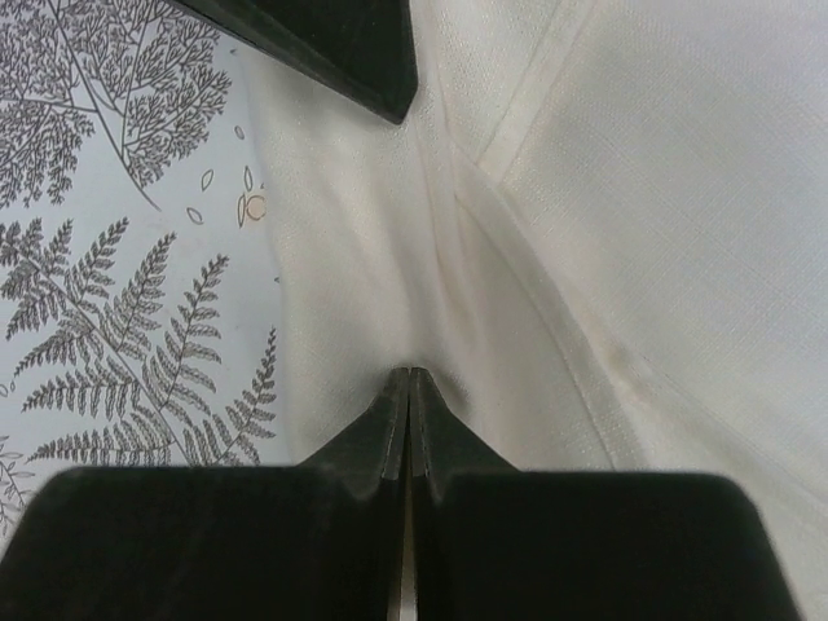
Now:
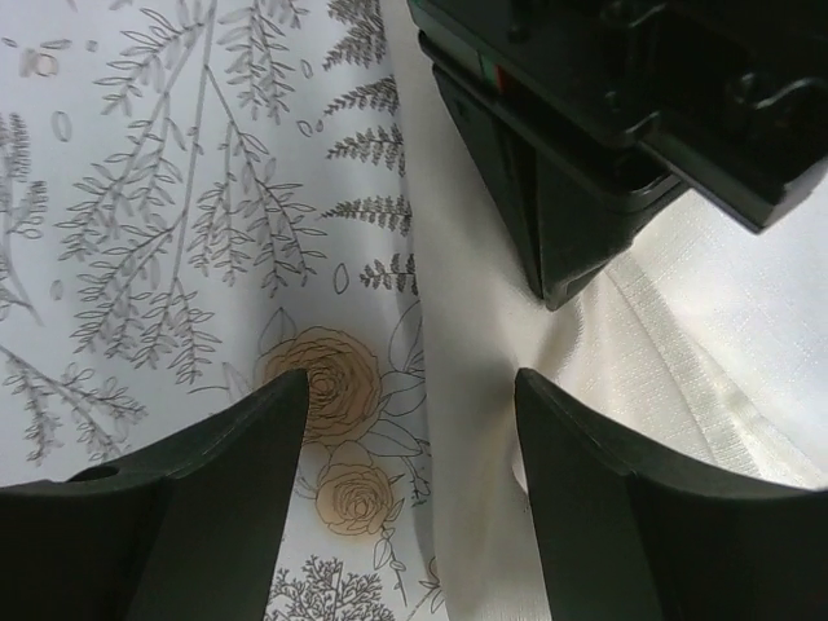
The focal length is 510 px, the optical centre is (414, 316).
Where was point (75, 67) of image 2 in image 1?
out of view
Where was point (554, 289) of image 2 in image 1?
moved
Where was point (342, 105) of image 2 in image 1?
[25, 365]
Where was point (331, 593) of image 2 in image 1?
out of view
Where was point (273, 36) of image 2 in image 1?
out of view
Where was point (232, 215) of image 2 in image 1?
out of view
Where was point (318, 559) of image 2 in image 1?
out of view
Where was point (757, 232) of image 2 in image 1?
moved
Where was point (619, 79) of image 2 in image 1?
moved
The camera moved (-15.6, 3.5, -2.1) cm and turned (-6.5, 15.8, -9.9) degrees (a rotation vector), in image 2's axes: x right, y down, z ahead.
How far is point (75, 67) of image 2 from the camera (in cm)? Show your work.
Same point in image 1: out of view, so can't triangulate
Depth by eye ≈ 14.2 cm
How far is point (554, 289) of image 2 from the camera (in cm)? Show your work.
Same point in image 1: it moved, so can't triangulate
Depth by eye ≈ 14.2 cm
